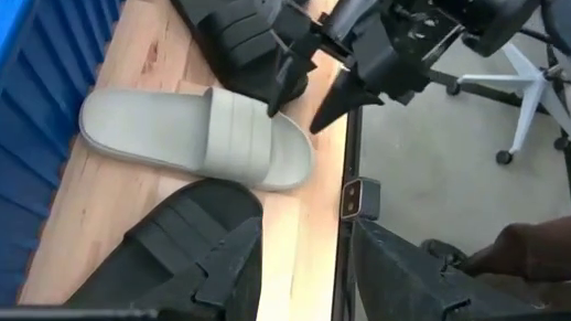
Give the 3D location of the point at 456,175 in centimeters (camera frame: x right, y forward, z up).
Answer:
(73.3, 152.8, -6.7)

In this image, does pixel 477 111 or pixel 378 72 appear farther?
pixel 477 111

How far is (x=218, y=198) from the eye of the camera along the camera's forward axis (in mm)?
370

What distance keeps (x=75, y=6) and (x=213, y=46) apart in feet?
0.50

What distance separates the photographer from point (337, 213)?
44.1 centimetres

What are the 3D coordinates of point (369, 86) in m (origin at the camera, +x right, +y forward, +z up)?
(0.069, 0.297, 0.060)

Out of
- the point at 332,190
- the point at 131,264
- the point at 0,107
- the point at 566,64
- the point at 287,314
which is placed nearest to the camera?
the point at 0,107

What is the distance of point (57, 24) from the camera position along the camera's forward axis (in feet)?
0.96

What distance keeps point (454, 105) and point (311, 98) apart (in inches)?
55.01

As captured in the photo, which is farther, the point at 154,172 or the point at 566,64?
the point at 566,64

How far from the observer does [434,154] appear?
1.53 meters

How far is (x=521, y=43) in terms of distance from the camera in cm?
185.5

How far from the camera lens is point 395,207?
1.40 metres

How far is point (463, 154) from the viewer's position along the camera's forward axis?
157.4 cm

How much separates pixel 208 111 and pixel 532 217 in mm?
1679

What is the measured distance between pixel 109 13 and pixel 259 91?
0.626 ft

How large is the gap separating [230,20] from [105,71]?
0.16m

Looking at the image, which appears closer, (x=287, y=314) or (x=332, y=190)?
(x=287, y=314)

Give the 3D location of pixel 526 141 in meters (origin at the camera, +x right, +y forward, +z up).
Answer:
(1.146, 1.701, 0.089)

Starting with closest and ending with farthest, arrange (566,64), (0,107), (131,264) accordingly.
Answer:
(0,107) → (131,264) → (566,64)

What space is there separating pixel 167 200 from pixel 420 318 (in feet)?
1.07

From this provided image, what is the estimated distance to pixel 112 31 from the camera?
1.409 ft

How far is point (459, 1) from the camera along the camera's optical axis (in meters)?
0.27
